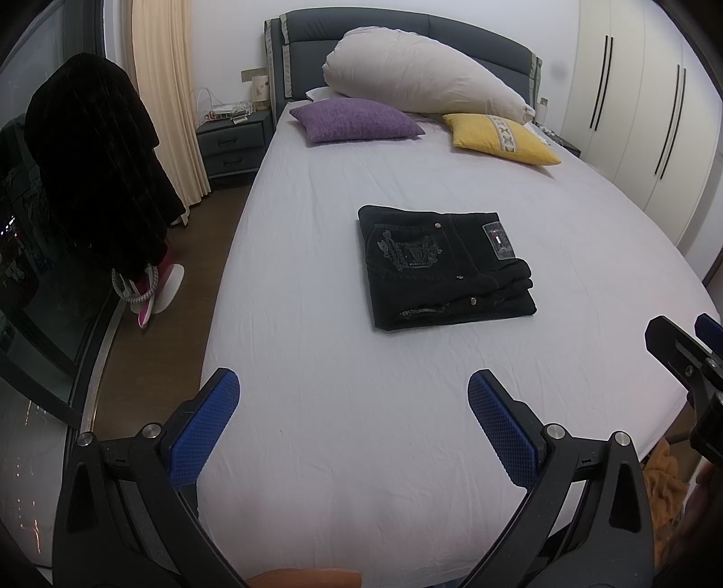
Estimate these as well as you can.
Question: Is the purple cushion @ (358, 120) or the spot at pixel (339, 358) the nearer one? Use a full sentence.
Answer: Of the purple cushion @ (358, 120) and the spot at pixel (339, 358), the one in front from the camera's view is the spot at pixel (339, 358).

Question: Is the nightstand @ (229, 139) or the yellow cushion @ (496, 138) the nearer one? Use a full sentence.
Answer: Of the nightstand @ (229, 139) and the yellow cushion @ (496, 138), the one in front from the camera's view is the yellow cushion.

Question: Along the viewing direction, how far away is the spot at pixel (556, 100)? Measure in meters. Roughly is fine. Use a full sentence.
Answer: The spot at pixel (556, 100) has a depth from the camera of 1.84 m.

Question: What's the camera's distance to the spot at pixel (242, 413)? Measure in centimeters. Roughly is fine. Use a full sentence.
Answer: Relative to the camera, the spot at pixel (242, 413) sits at a depth of 28 cm.

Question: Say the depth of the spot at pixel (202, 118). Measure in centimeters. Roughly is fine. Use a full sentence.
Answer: The z-distance from the camera to the spot at pixel (202, 118) is 190 cm.

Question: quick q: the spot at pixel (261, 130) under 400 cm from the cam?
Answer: Yes

